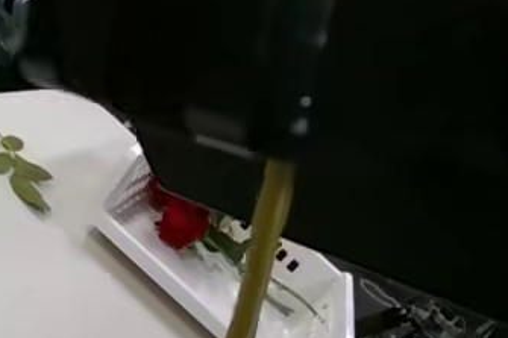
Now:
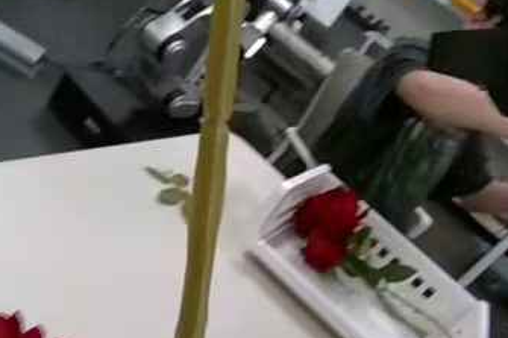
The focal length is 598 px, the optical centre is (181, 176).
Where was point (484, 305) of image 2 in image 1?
[348, 276]
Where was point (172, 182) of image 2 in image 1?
[0, 146]
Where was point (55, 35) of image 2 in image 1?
out of view
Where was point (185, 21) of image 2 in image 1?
out of view
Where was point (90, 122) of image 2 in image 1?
out of view
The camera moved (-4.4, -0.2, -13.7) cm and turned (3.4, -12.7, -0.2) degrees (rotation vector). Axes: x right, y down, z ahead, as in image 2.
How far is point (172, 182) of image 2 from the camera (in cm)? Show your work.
In image 1: (0, 146)
Lens distortion: small
With the camera's turn undone = (0, 146) rotated by (-3.4, 12.7, 0.2) degrees = (138, 182)
Shift in x = 138 - 172 = -34 px
Pixels from centre = 138 - 181 = -43 px
Depth = (focal length * move right - pixels from centre * move ahead) / shift = (598 * (-4.4) - (-43) * (-13.7)) / (-34) = (-2631.2 - 589.1) / (-34) = -3220.3 / (-34) = 94.7 cm
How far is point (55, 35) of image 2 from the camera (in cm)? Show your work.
In image 1: out of view, so can't triangulate
Depth ~ 323.9 cm
